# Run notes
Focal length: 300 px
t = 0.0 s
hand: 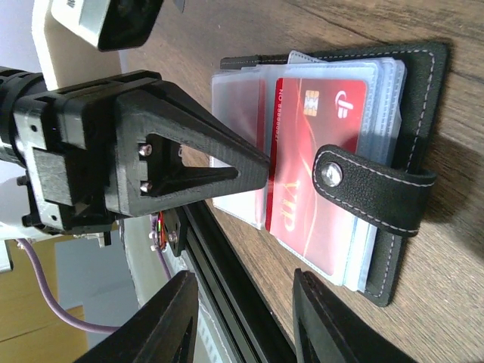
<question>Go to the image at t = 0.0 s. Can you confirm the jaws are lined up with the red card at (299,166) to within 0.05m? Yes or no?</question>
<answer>yes</answer>
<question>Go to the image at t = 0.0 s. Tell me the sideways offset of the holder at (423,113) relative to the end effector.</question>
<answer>right 0.061m</answer>
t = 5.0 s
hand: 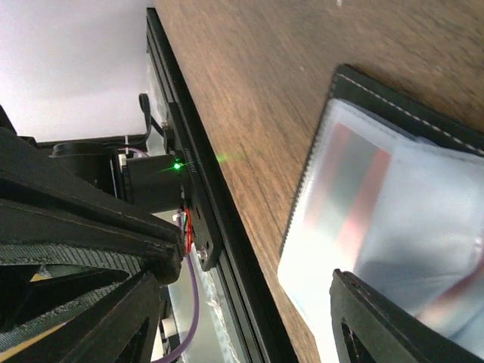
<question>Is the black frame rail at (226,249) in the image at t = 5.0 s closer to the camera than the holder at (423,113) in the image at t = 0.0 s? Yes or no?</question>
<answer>no</answer>
